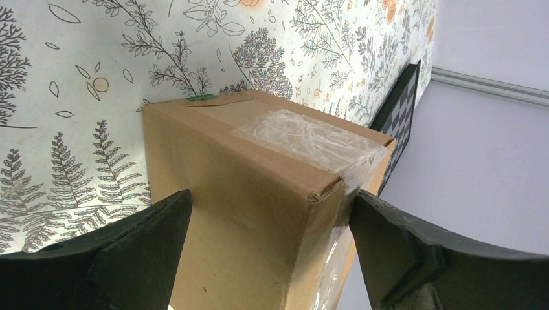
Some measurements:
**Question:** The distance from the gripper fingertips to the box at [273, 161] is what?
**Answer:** 1.5 inches

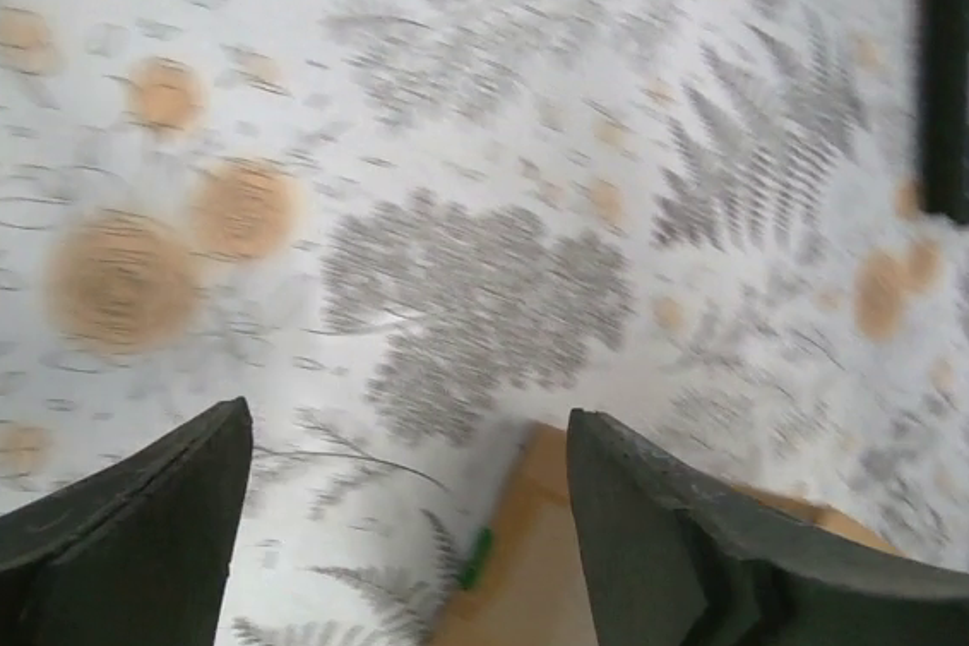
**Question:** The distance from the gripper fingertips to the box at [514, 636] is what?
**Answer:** 4.9 inches

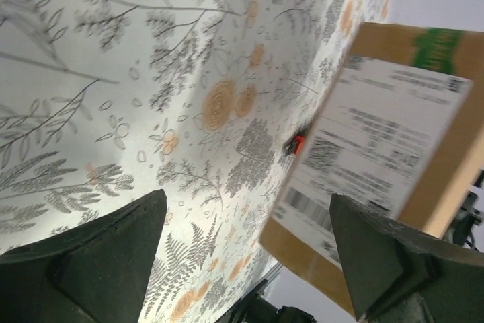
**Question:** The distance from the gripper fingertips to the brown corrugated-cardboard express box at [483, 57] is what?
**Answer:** 5.8 inches

